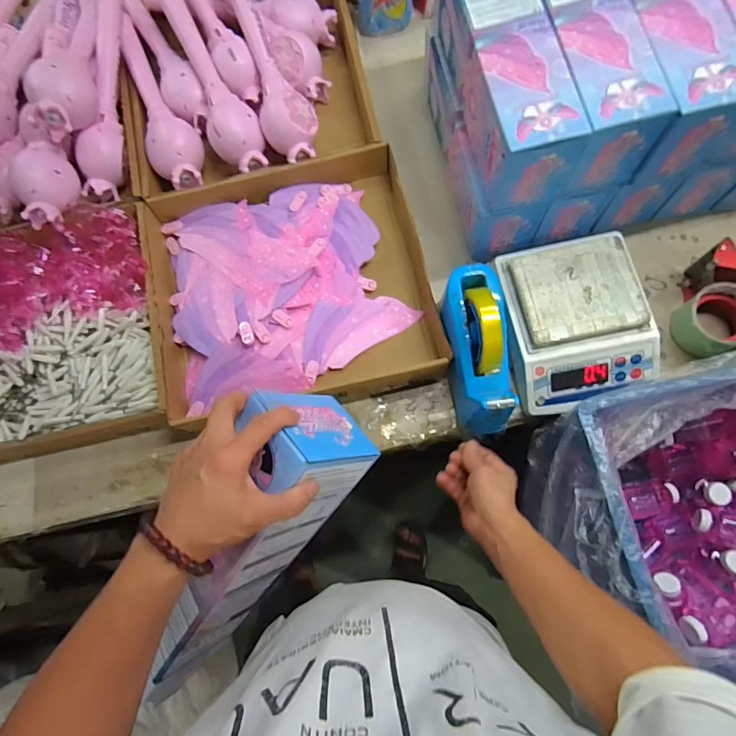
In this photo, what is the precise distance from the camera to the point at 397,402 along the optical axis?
2.053ft

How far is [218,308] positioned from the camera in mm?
657

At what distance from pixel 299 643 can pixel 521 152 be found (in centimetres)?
51.6

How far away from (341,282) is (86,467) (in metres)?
0.459

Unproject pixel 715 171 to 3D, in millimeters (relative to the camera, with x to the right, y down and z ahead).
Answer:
(443, -248, 597)

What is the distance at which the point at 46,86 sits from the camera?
61.1cm

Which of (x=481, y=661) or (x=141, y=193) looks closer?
(x=481, y=661)

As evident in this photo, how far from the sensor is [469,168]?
622 millimetres

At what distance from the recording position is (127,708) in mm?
289

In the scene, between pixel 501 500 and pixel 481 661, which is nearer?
pixel 481 661

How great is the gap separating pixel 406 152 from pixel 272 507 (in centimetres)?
64.4

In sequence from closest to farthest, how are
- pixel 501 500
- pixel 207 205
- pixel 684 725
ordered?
1. pixel 684 725
2. pixel 501 500
3. pixel 207 205

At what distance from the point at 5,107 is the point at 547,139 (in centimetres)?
80.6

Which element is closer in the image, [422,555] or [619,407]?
[619,407]

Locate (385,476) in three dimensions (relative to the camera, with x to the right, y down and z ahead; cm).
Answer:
(4.8, 31.4, 123.6)

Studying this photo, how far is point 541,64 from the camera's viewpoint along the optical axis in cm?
51.0

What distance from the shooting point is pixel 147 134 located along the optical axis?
69.8cm

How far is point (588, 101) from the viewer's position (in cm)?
49.2

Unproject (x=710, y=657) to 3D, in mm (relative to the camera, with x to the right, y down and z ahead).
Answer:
(438, 372, 552)

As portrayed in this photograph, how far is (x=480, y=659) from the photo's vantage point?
0.332 meters

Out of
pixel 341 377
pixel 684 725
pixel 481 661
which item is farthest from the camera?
pixel 341 377

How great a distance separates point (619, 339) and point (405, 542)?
0.869 meters

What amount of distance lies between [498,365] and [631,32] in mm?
383
